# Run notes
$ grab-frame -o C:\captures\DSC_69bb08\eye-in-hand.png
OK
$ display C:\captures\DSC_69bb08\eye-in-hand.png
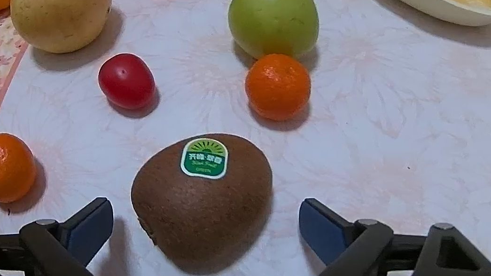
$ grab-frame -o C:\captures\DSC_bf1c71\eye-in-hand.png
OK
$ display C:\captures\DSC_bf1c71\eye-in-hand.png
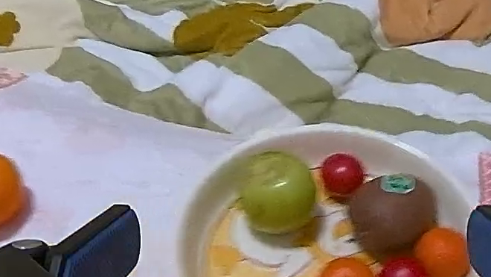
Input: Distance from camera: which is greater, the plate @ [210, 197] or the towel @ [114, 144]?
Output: The towel.
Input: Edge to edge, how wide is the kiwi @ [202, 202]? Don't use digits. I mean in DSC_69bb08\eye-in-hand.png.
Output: Sixty-one millimetres.
